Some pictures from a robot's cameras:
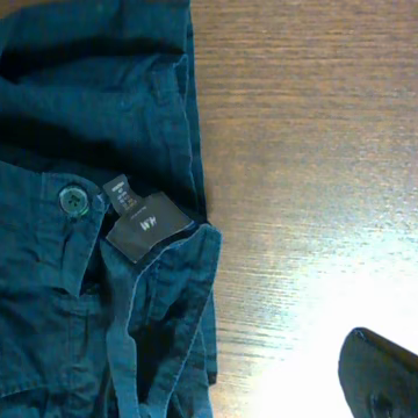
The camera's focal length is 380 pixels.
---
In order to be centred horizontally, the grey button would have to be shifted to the right.
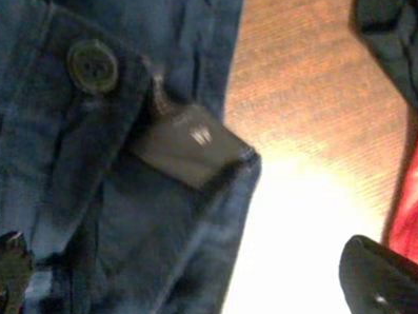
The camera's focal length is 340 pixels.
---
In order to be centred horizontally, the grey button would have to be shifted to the right.
